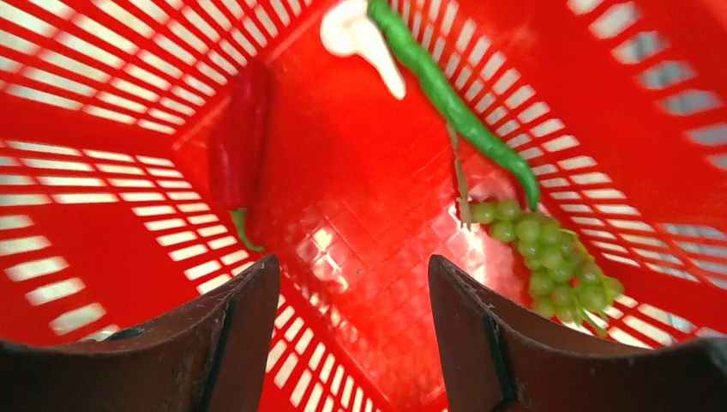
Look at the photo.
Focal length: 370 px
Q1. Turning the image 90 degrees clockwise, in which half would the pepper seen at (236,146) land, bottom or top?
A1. top

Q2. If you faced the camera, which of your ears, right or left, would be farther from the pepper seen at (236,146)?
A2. left

